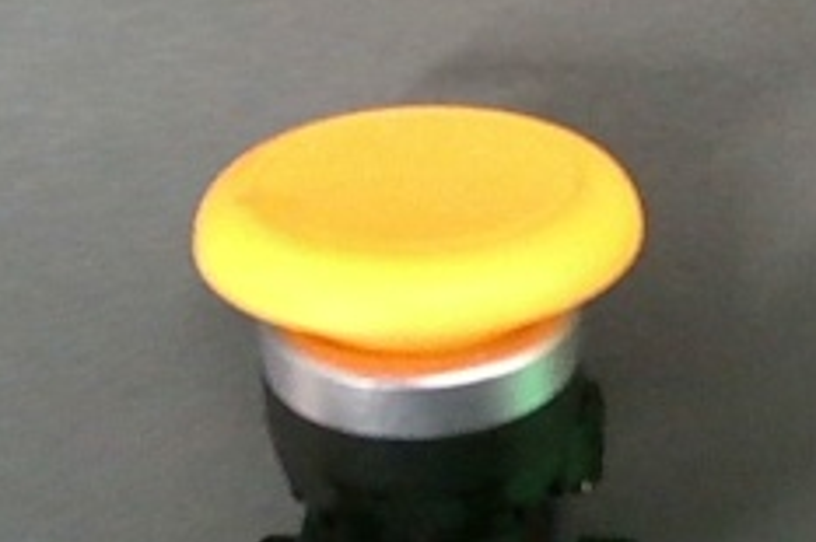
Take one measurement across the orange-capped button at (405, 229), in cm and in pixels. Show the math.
Actual size ≈ 3.9 cm
Opposite edges: (194, 229), (642, 229)
Size in pixels = 642 − 194 = 448 px
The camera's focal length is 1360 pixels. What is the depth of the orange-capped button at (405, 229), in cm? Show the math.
Distance = focal length × actual size ÷ size in pixels = 1360 × 3.9 ÷ 448 = 11.8 cm
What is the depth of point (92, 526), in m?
0.17
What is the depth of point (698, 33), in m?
0.15
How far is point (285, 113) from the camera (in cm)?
15.3
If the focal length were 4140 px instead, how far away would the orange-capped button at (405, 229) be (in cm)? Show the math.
Distance = focal length × actual size ÷ size in pixels = 4140 × 3.9 ÷ 448 = 36.0 cm
